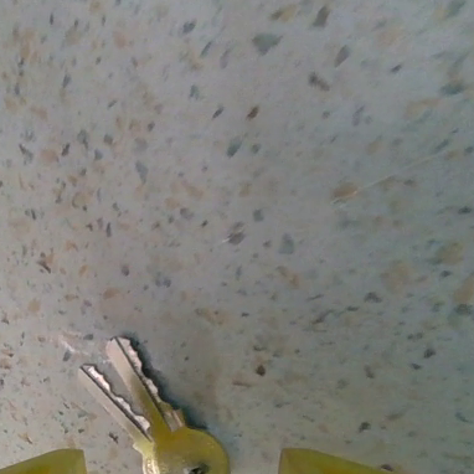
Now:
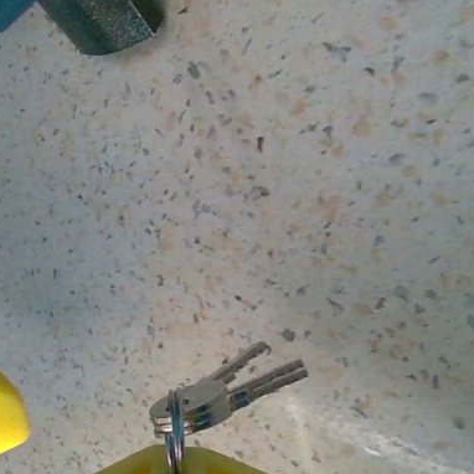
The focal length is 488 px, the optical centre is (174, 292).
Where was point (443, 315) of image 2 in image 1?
[117, 161]
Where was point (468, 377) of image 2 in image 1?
[134, 223]
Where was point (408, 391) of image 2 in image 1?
[86, 240]
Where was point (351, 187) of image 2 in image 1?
[44, 21]
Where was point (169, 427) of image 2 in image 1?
moved
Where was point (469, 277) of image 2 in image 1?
[139, 121]
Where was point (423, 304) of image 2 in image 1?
[101, 150]
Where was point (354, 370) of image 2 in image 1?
[40, 222]
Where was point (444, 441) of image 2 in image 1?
[113, 288]
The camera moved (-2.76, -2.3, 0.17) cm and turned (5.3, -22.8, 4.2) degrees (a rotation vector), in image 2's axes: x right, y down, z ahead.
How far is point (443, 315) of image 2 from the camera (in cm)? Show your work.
Same point in image 1: (117, 161)
Lens distortion: small
Corrected for the turn = (117, 161) rotated by (-5.3, 22.8, -4.2) degrees = (306, 203)
Disparity in x = 306 − 443 = -137 px
Pixels from centre = 306 − 174 = 132 px
Depth = (focal length × move right − pixels from centre × move ahead) / disparity = (488 × (-2.76) − 132 × 0.17) / (-137) = (-1346.88 − 22.44) / (-137) = -1369.32 / (-137) = 10.0 cm
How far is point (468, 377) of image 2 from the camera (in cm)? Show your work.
Same point in image 1: (134, 223)
Lens distortion: small
Corrected for the turn = (134, 223) rotated by (-5.3, 22.8, -4.2) degrees = (329, 263)
Disparity in x = 329 − 468 = -139 px
Pixels from centre = 329 − 174 = 155 px
Depth = (focal length × move right − pixels from centre × move ahead) / disparity = (488 × (-2.76) − 155 × 0.17) / (-139) = (-1346.88 − 26.35) / (-139) = -1373.23 / (-139) = 9.9 cm
